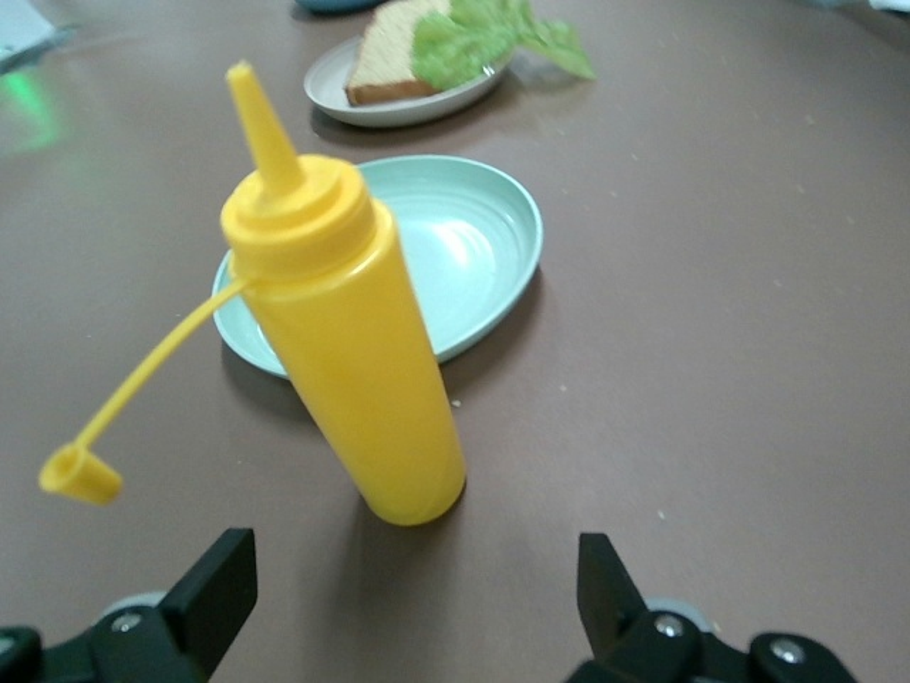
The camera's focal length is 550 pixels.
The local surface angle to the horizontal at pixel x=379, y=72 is 12 deg.
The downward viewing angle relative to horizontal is 47 deg.
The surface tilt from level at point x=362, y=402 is 89 deg.
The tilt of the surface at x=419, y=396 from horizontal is 90 deg.
